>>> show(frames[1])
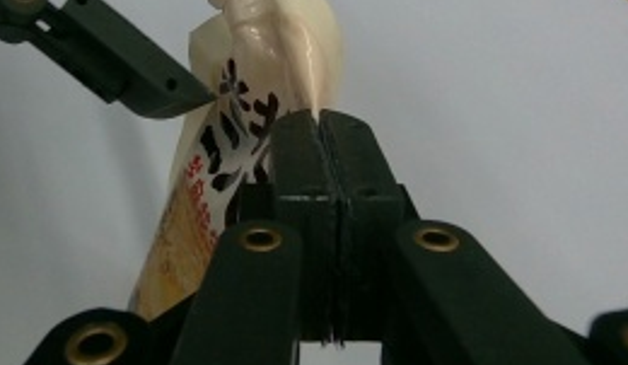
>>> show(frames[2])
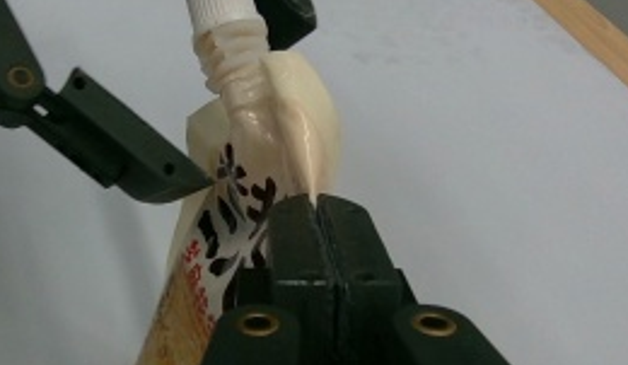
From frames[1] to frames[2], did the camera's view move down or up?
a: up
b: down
a
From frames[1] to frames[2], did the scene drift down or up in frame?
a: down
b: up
a
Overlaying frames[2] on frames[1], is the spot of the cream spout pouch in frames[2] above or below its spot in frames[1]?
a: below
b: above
a
